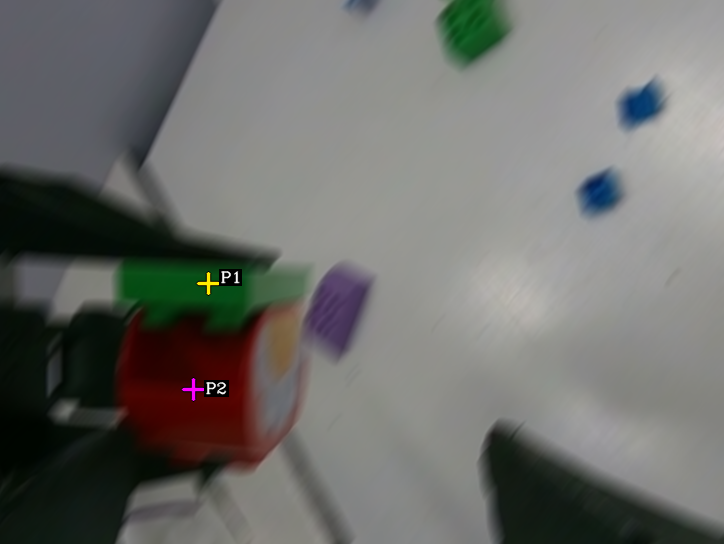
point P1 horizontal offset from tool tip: 2.2 cm to the left
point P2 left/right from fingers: 2.6 cm to the left
